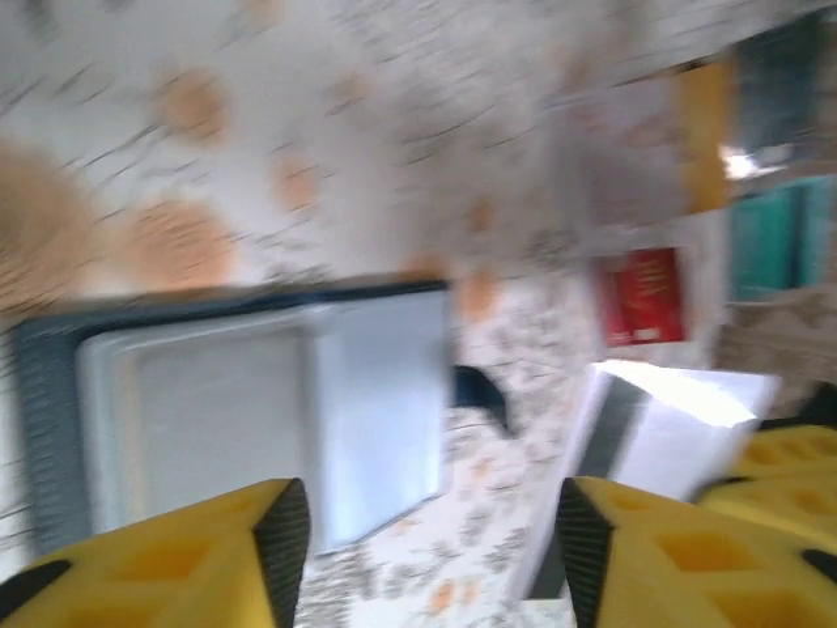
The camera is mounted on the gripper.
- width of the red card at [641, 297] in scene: 5.3cm
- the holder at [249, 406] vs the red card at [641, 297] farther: the red card
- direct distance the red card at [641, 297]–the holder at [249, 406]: 27.9cm
